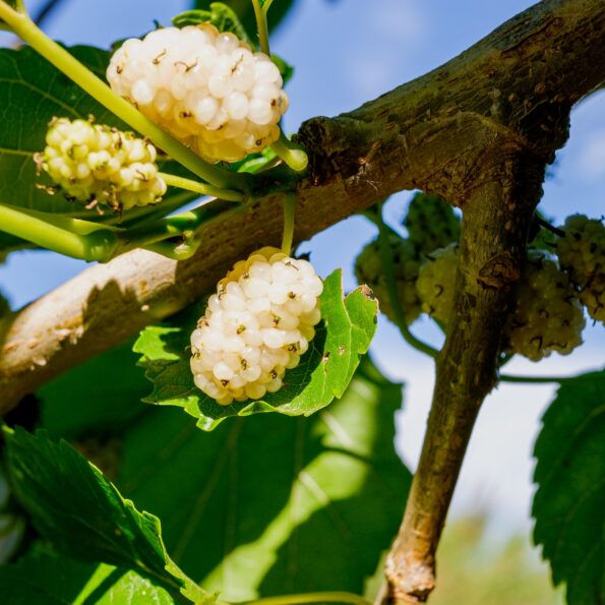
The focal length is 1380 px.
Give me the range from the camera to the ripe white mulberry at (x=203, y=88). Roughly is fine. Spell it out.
Sixteen centimetres
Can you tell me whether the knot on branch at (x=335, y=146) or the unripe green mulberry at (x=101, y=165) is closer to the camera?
The unripe green mulberry
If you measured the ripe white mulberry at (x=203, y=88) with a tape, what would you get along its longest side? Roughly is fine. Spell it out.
Two centimetres
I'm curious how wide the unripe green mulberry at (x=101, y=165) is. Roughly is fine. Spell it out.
One centimetre
